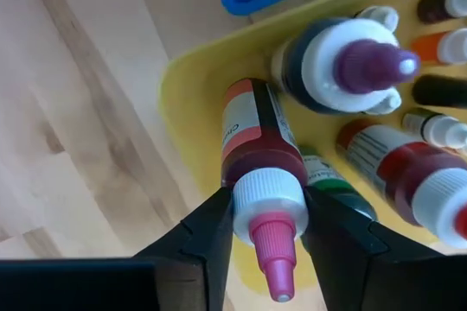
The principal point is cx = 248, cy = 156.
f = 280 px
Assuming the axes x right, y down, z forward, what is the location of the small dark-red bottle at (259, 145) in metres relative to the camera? [0.005, -0.004, 0.104]
